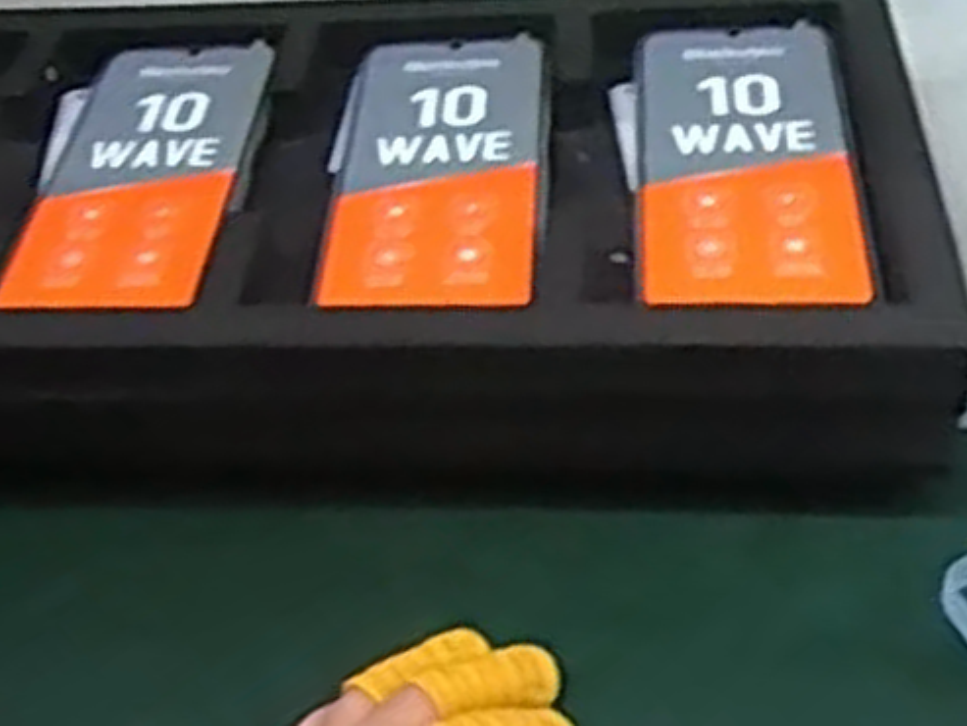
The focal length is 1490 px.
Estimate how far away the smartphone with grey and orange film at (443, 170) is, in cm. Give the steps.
Opposite edges: (429, 43), (429, 308)
Real size ≈ 10.1 cm
Apparent size = 308 − 43 = 265 px
Depth = focal length × real size ÷ apparent size = 1490 × 10.1 ÷ 265 = 56.8 cm
